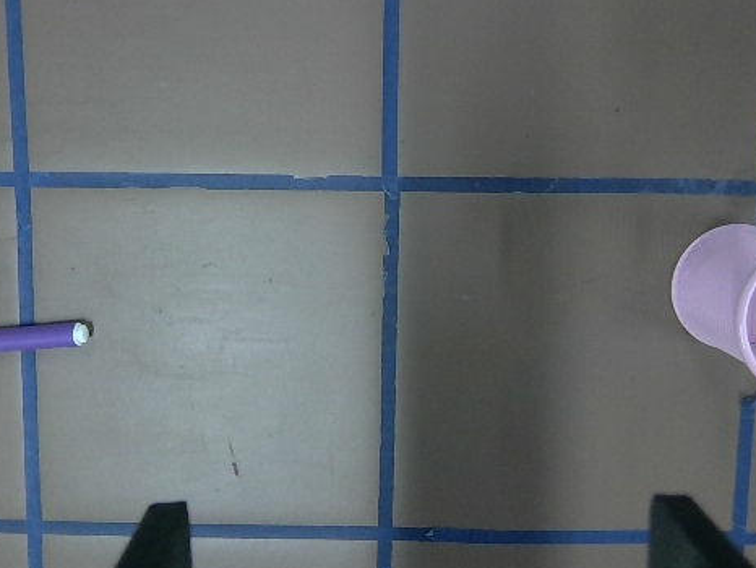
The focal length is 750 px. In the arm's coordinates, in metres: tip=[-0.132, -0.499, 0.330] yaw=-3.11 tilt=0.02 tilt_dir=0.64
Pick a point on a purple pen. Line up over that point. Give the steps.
Purple pen: at (51, 335)
Spot straight below the gripper: (383, 272)
Gap right in the picture ≈ -0.216 m
Gap up in the picture ≈ -0.036 m
Picture right, in the arm's axes = (cos(yaw), sin(yaw)) = (cos(-3.11), sin(-3.11)) = (-1.000, -0.032)
Picture up, in the arm's axes = (-sin(yaw), cos(yaw)) = (0.032, -1.000)
Move = gap right × picture right + gap up × picture up = -0.216 × (-1.000, -0.032) + (-0.036) × (0.032, -1.000) = (0.215, 0.043) m
Goal = tip + move = (-0.132, -0.499) + (0.215, 0.043) = (0.083, -0.456) m
Length of the move = √(0.215² + 0.043²) = 0.219 m
Already lined up (within 0.02 m)? 0.219 ≥ 0.02, so no
